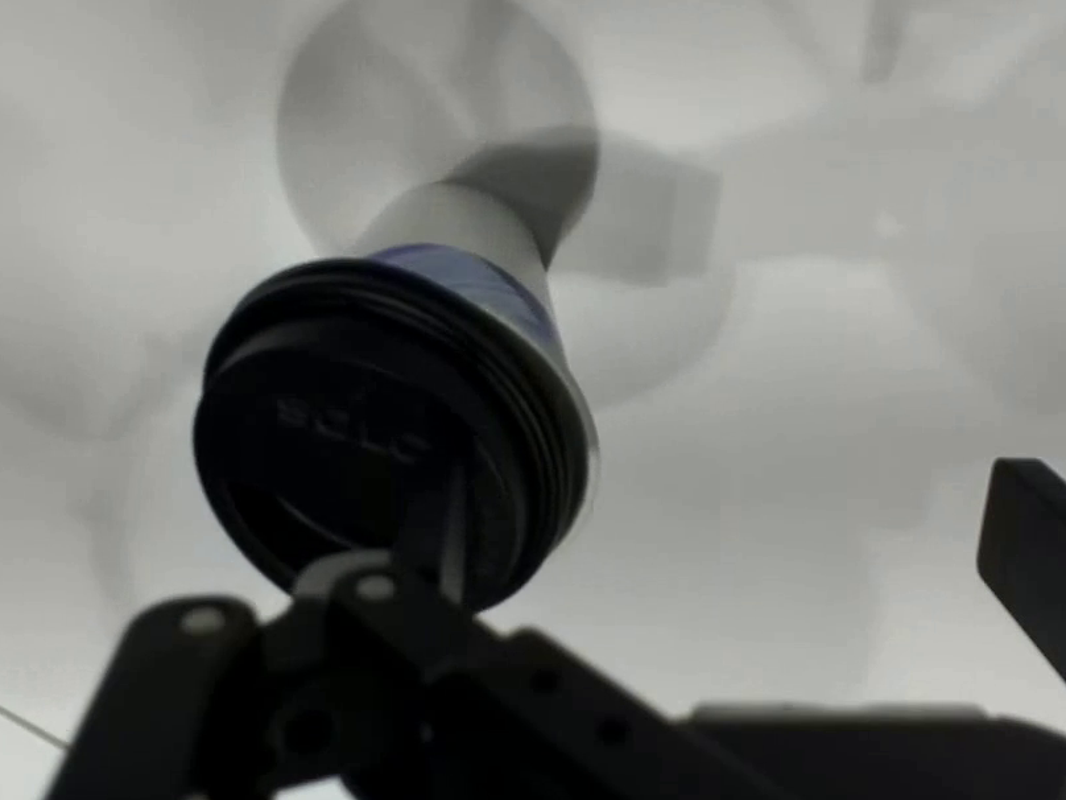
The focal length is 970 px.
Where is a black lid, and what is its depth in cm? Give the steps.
Location: (375, 387)
Edges: (199, 411), (587, 452)
Apparent span = √((587 − 199)² + (452 − 411)²) = 390 px
Real span ≈ 7.1 cm
Depth = focal length × real span / apparent span = 970 × 7.1 / 390 = 17.7 cm
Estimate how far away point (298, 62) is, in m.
0.242
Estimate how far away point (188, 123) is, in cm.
25.0
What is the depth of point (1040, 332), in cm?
28.4
